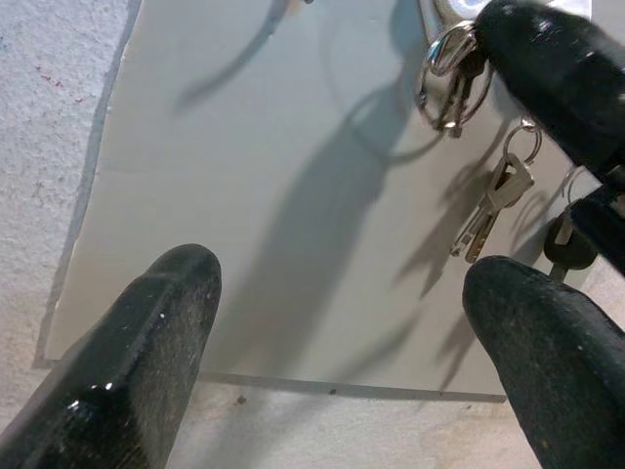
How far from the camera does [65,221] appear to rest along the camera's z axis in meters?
0.143

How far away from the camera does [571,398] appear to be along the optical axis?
66mm

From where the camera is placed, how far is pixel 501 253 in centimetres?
23.3

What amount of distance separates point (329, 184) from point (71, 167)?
98 millimetres

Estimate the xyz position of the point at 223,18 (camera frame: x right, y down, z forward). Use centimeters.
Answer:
(-3.2, -7.5, 13.6)

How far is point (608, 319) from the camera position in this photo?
7.0 cm

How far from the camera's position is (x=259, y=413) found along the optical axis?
21.3 centimetres

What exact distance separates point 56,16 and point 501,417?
35.7 centimetres

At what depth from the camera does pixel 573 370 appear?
0.065 meters

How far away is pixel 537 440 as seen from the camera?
0.243 ft

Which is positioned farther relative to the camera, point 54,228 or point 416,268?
point 416,268

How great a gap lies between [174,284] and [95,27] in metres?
0.101

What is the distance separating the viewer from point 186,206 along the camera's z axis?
154mm

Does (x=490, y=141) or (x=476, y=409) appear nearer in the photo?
(x=490, y=141)

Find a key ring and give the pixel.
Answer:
(444, 88)

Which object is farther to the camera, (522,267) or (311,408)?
(311,408)

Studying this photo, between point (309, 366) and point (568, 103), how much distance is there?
0.165 metres

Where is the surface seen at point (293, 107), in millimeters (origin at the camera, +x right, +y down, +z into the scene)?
(-9, -50, 156)
